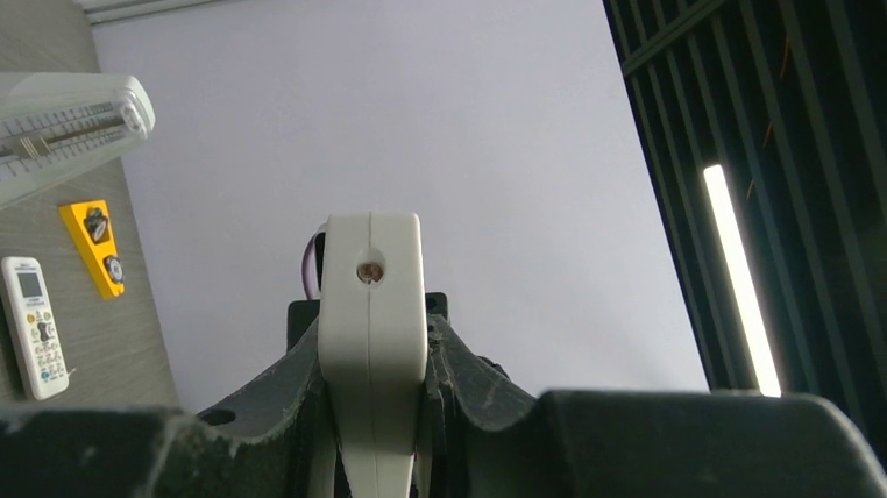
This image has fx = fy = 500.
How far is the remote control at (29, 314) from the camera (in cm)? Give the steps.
Actual size ≈ 13.0 cm
Opposite edges: (15, 257), (49, 396)
Size in the image = √((49 - 15)² + (396 - 257)²) = 143 px
Depth = focal length × actual size / size in the image = 500 × 13.0 / 143 = 45.5 cm
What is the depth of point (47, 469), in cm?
3.1
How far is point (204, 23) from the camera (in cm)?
88.3
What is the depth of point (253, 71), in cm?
88.6
